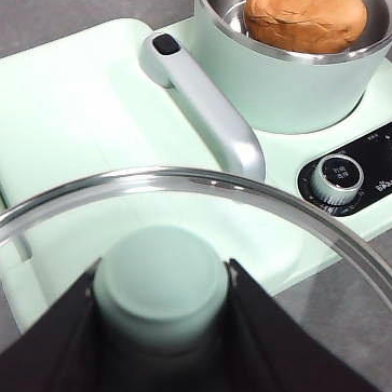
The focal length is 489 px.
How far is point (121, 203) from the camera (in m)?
0.187
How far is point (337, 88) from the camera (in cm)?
35.8
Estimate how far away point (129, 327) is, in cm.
9.9
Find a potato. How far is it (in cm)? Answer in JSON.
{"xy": [306, 13], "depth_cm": 36.8}
